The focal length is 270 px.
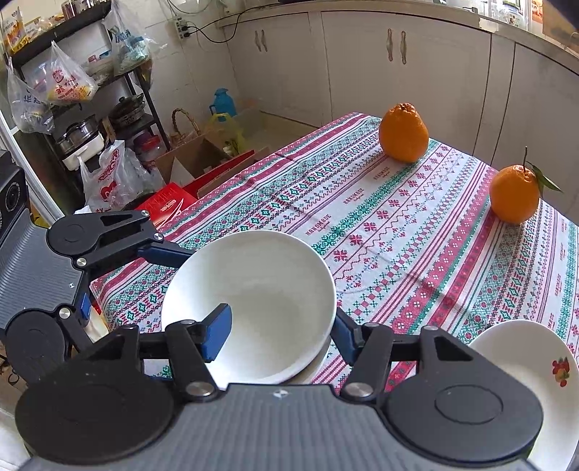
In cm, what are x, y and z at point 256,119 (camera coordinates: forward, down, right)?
(166.6, -87.1, -15.8)

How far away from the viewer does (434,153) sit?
1.293ft

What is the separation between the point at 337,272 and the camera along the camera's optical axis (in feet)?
0.918

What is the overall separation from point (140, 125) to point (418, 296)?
1.482 meters

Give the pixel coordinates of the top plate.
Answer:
(525, 362)

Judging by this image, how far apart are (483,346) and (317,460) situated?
218 mm

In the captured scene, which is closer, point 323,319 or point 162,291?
point 323,319

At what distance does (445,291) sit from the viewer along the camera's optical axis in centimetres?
23.9

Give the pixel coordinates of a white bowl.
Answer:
(267, 290)

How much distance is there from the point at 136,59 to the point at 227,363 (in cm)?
129.1

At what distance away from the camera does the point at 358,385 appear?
0.190 feet

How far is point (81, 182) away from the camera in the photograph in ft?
3.574

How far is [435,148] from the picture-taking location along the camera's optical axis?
0.403 metres

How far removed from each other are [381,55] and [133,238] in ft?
3.771

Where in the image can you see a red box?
[167,206]

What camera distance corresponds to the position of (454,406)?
0.044m

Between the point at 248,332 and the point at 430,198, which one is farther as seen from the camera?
the point at 430,198

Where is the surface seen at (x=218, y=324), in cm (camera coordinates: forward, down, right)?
(11.5, 3.4, -2.8)

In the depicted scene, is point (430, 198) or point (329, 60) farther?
point (329, 60)

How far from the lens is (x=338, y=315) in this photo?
12.9cm
